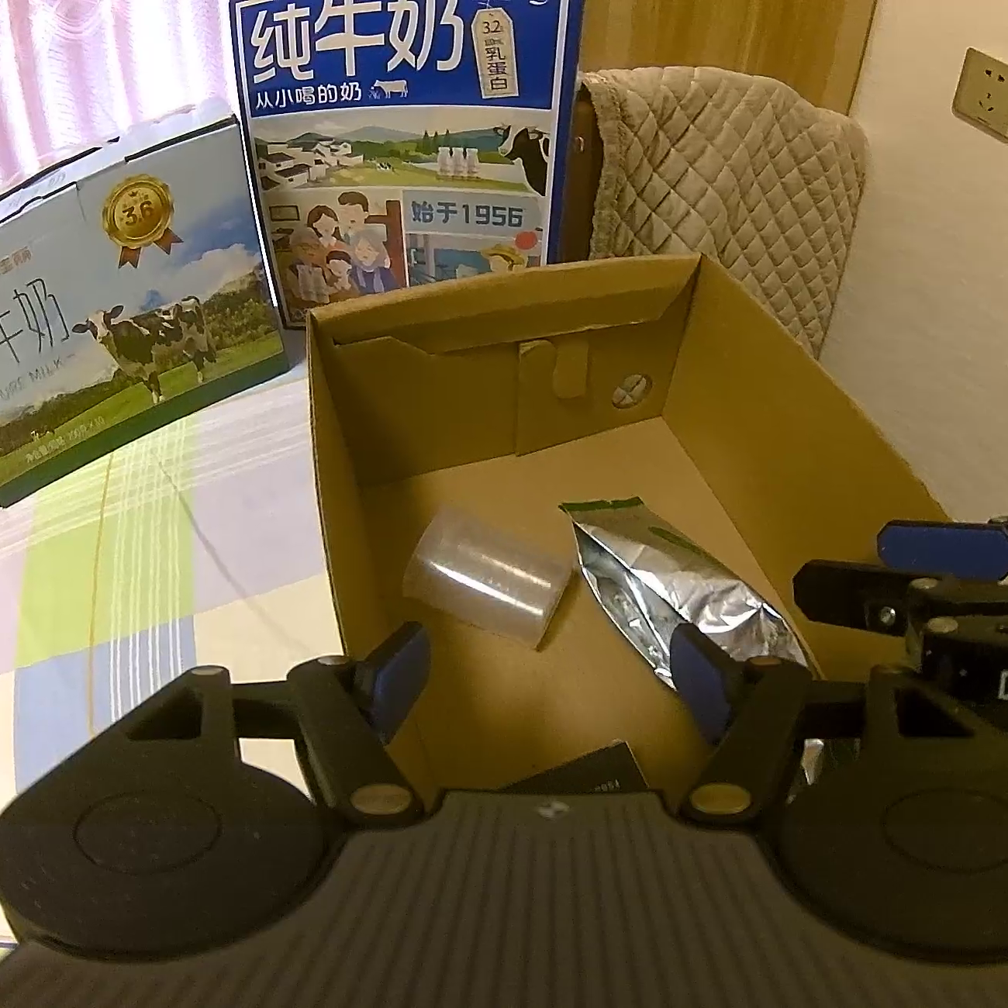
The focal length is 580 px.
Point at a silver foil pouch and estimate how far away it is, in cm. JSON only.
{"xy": [653, 582], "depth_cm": 25.7}
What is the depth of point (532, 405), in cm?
33.0
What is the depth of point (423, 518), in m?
0.325
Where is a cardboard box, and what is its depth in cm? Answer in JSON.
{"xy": [476, 393], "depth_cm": 31.0}
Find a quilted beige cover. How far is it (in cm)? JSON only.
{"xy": [726, 166], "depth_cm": 47.9}
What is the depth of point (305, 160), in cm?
31.6
